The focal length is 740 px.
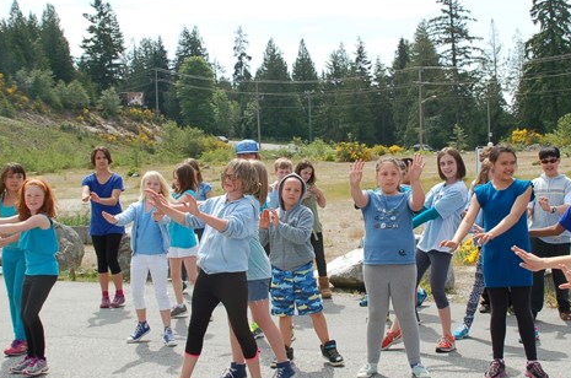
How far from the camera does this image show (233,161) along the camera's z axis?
5681mm

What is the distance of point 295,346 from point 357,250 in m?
3.82

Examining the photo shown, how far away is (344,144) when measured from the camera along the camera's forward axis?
57.1 m

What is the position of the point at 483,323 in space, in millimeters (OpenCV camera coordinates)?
(2111, 1436, 7815)

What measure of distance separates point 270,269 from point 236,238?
78cm

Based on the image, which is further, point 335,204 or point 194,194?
point 335,204

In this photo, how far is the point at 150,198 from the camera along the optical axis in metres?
5.26

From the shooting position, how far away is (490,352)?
6.58 meters

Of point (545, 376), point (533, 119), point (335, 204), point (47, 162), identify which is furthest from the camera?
point (533, 119)

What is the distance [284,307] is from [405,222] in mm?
1313

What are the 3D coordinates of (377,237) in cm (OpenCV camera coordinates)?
(73, 38, 584)

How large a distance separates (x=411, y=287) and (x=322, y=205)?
7.43 feet

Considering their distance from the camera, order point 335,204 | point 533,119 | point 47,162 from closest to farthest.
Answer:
point 335,204 < point 47,162 < point 533,119

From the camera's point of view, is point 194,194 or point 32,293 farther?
point 194,194

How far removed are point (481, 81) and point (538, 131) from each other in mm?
11170

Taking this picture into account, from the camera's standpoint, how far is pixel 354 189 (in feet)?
18.1

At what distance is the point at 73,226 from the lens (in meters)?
14.8

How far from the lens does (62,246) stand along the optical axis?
40.3 feet

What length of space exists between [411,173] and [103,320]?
4.52m

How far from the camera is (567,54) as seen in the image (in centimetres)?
6794

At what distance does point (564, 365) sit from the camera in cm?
607

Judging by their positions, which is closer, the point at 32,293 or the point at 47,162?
the point at 32,293

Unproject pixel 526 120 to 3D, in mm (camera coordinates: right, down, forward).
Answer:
(23473, -6647, 70988)
